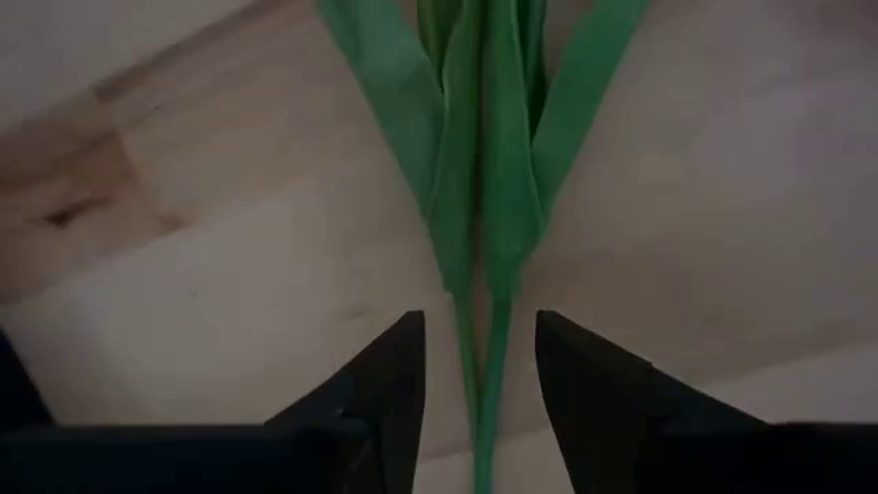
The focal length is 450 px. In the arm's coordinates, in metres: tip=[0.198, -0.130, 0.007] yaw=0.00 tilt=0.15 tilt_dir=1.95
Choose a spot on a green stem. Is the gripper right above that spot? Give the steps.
Green stem: at (501, 306)
Where the gripper would land: (481, 302)
Offset right in the picture ≈ 0.005 m
Offset up in the picture ≈ -0.001 m
Picture right, in the arm's axes = (cos(yaw), sin(yaw)) = (cos(0.00), sin(0.00)) = (1.000, 0.000)
Picture up, in the arm's axes = (-sin(yaw), cos(yaw)) = (0.000, 1.000)
Move = offset right × picture right + offset up × picture up = 0.005 × (1.000, 0.000) + (-0.001) × (0.000, 1.000) = (0.005, -0.001) m
New position = tip + move = (0.198, -0.130) + (0.005, -0.001) = (0.203, -0.131) m
Length of the move = √(0.005² + (-0.001)²) = 0.005 m
Lined up (within 0.02 m)? 0.005 < 0.02, so yes
